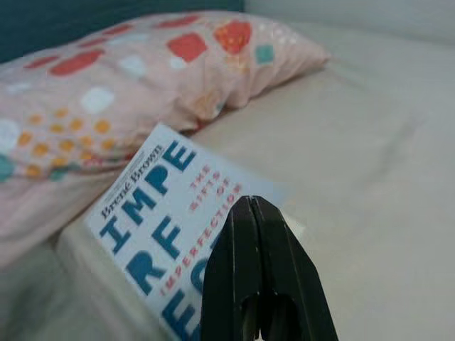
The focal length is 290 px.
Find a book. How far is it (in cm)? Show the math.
Pixel: (157, 222)
Endpoints: (135, 290), (216, 155)
Apparent size = √((216 − 135)² + (290 − 155)²) = 157 px
True size ≈ 14.4 cm
Distance from the camera = focal length × true size / apparent size = 290 × 14.4 / 157 = 26.6 cm
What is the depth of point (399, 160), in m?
0.37
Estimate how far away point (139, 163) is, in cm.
33.2
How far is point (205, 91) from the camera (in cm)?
43.1
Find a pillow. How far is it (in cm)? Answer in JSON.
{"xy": [82, 102], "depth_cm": 34.9}
